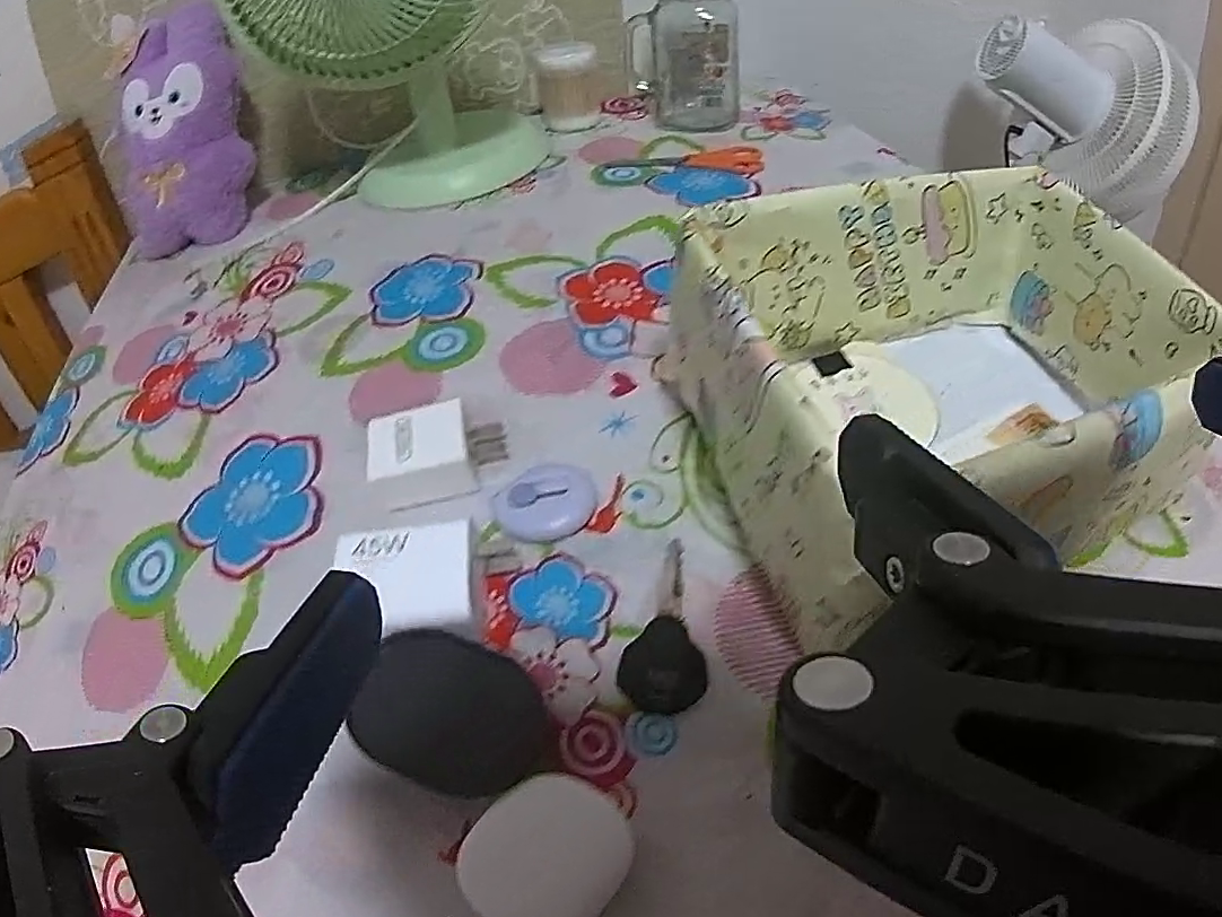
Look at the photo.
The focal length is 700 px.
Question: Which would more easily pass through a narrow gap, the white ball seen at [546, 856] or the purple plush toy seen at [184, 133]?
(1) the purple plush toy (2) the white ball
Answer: (2) the white ball

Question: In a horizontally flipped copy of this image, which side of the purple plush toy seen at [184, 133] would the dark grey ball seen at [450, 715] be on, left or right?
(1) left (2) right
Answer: (1) left

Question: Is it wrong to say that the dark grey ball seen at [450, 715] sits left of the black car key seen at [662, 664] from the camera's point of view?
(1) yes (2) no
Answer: (2) no

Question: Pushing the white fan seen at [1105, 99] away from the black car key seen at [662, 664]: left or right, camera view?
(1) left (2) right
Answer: (2) right

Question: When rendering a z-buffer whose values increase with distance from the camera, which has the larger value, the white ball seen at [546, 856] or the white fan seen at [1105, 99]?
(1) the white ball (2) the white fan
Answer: (2) the white fan

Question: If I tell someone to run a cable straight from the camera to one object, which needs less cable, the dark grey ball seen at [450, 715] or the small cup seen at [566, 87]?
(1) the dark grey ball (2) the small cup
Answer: (1) the dark grey ball

